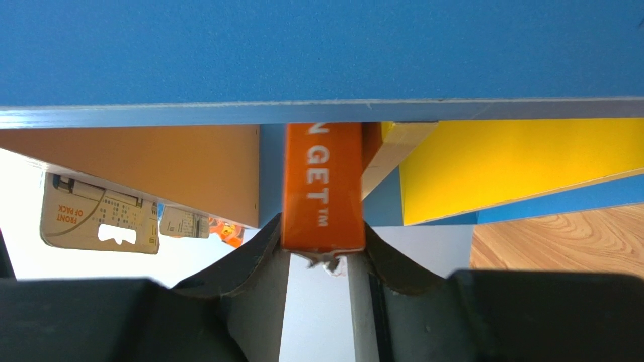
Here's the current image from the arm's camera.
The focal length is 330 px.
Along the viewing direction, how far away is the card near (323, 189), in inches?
4.1

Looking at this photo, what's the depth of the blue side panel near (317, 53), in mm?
75

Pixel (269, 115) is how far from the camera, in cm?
8.1

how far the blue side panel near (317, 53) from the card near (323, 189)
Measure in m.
0.044

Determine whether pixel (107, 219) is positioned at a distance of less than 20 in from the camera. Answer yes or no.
yes

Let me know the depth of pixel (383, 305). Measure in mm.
58

